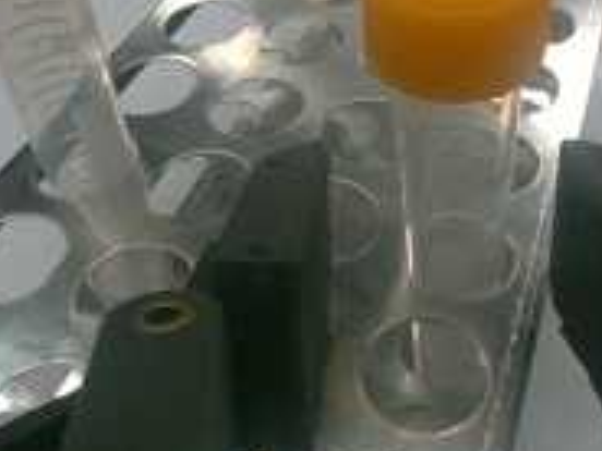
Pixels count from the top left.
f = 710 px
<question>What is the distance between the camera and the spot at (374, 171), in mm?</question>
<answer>128 millimetres</answer>
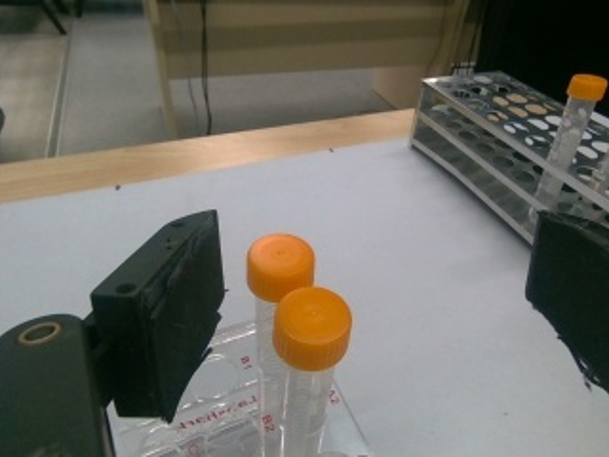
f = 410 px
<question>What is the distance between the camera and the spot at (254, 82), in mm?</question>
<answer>2402 millimetres</answer>
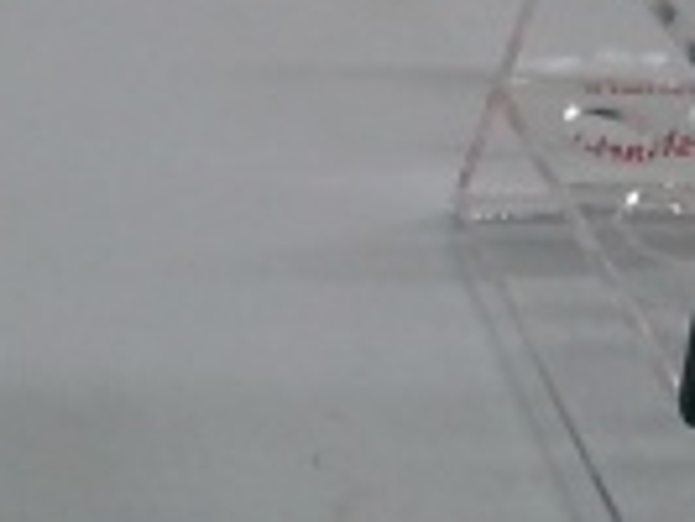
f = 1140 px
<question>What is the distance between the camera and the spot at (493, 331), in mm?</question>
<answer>212 millimetres</answer>
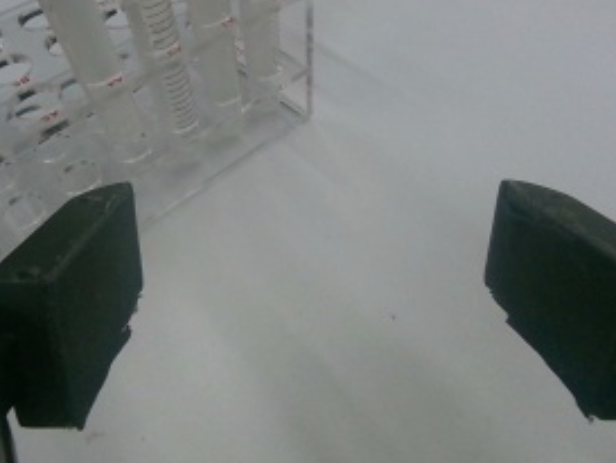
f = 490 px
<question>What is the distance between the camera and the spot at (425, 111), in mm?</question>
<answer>251 millimetres</answer>
